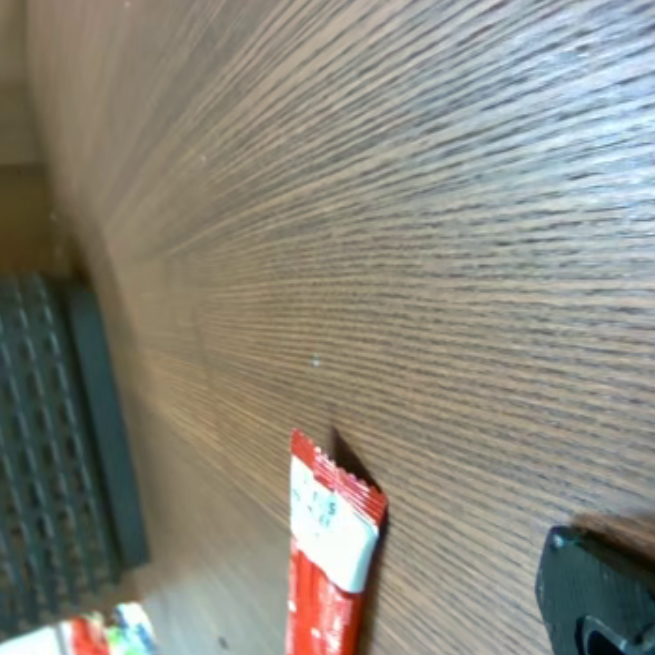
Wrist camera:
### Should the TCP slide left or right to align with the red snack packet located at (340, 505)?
Right.

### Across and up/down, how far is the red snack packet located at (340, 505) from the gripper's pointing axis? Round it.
Right by 0.02 m, down by 0.04 m.

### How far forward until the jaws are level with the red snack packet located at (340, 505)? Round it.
Around 0.05 m.

